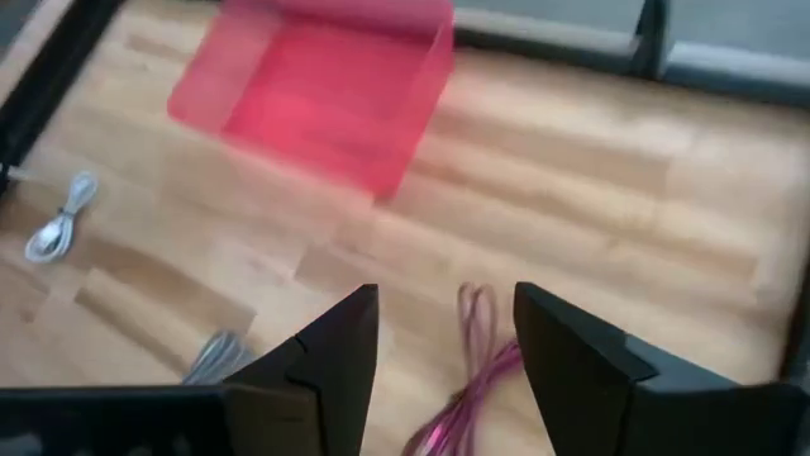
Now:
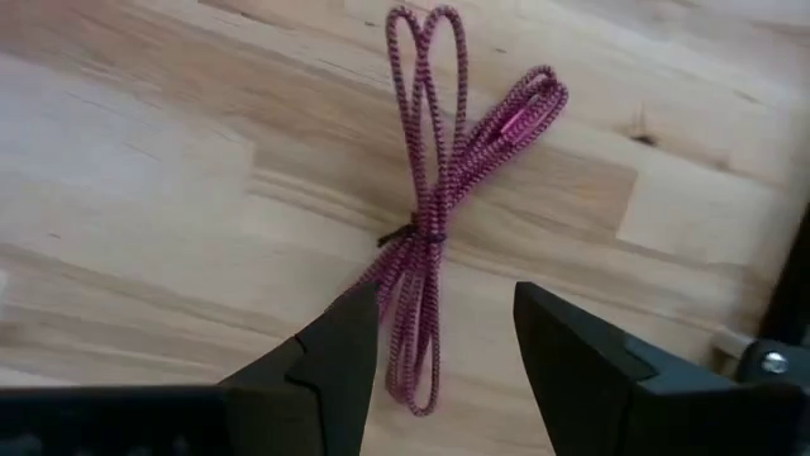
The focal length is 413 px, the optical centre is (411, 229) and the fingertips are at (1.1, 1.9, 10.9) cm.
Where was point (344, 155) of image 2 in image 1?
[434, 344]
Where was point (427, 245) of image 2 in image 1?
[472, 401]
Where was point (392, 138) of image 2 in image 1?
[456, 339]
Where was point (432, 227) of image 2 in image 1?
[476, 391]
